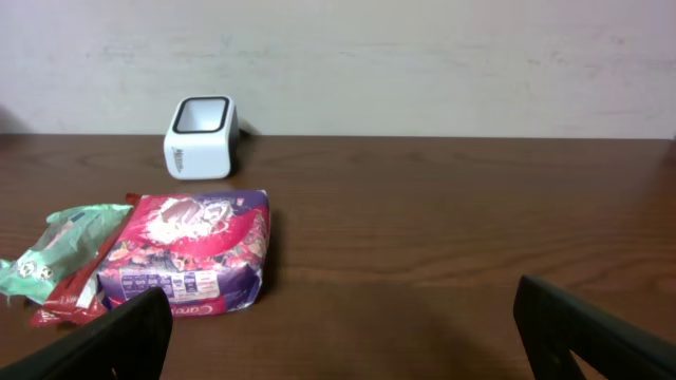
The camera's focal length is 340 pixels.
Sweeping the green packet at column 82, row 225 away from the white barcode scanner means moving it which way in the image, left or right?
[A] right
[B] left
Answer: B
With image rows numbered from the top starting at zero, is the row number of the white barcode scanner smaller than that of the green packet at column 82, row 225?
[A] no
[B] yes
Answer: B
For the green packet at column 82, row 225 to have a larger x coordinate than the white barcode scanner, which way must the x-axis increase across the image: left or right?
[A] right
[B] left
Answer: B
